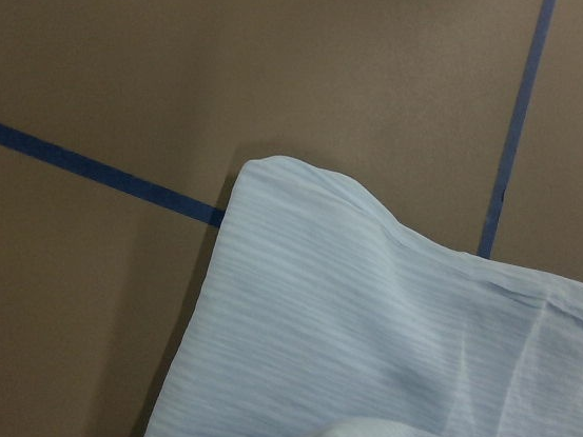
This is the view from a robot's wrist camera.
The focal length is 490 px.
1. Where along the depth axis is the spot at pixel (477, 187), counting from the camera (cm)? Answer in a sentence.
Measured from the camera, the spot at pixel (477, 187) is 31.6 centimeters away.
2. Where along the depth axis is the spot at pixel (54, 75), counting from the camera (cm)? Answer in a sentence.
Measured from the camera, the spot at pixel (54, 75) is 24.9 centimeters away.
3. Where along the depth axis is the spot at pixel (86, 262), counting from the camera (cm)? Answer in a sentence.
Measured from the camera, the spot at pixel (86, 262) is 24.8 centimeters away.
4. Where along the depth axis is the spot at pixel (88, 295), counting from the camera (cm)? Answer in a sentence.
Measured from the camera, the spot at pixel (88, 295) is 24.7 centimeters away.
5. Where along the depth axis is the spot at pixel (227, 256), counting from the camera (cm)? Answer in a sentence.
Measured from the camera, the spot at pixel (227, 256) is 26.0 centimeters away.
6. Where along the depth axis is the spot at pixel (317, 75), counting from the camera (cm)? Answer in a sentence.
Measured from the camera, the spot at pixel (317, 75) is 29.0 centimeters away.
